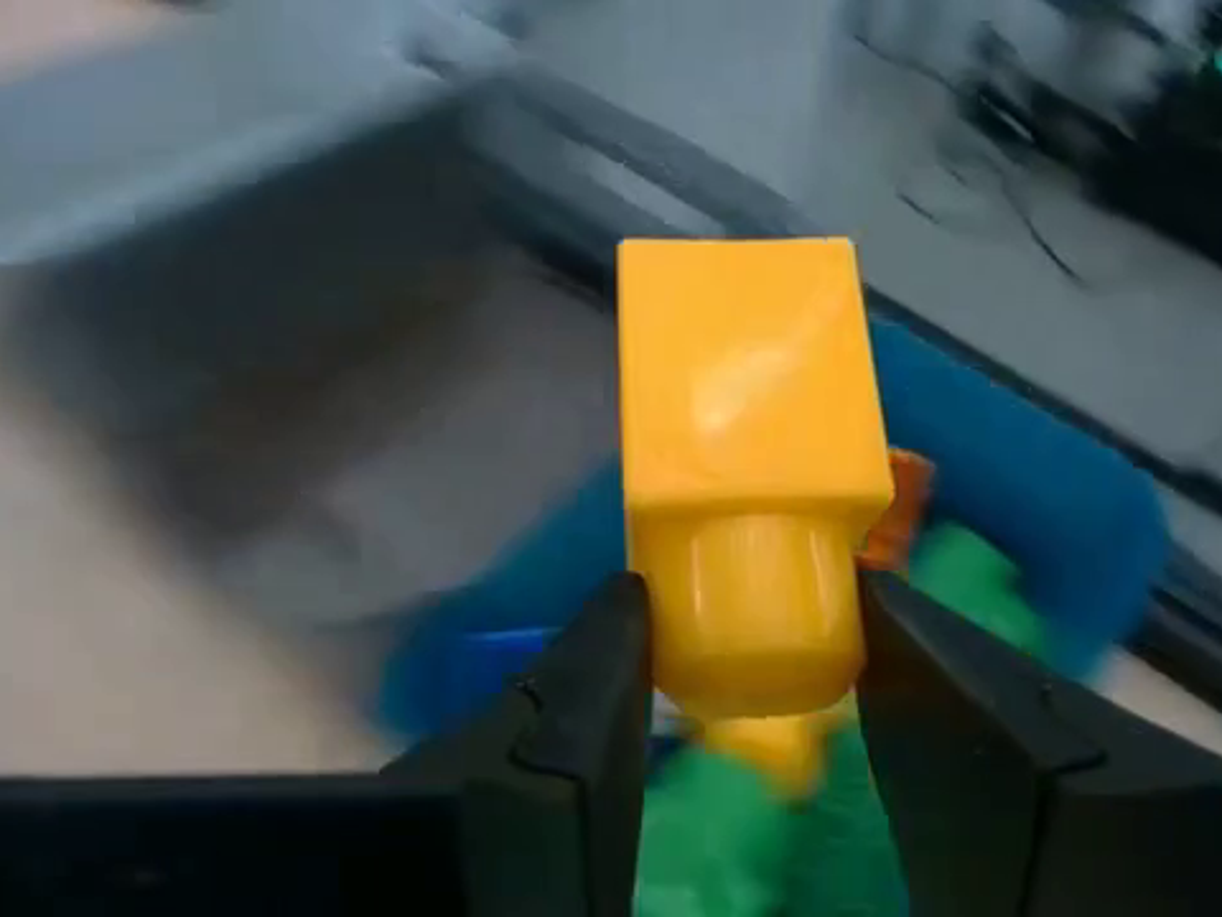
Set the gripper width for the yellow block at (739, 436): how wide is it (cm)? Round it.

about 3 centimeters

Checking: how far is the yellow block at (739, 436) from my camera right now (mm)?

about 91 millimeters

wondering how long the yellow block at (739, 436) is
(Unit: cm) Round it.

about 6 centimeters

